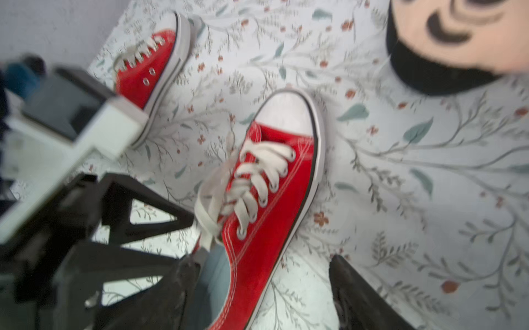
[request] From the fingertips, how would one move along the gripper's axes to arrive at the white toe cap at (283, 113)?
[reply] 0.020 meters right, 0.045 meters up, 0.125 meters forward
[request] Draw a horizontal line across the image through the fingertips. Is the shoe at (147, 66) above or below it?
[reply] Above
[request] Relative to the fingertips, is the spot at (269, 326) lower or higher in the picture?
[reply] Lower
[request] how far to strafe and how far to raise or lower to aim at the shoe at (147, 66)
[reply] 0.188 meters left, 0.082 meters up
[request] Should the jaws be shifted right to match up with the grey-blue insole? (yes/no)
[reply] No
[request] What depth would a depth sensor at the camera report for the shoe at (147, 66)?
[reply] Approx. 0.299 meters
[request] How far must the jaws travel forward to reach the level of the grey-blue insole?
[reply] Approx. 0.022 meters
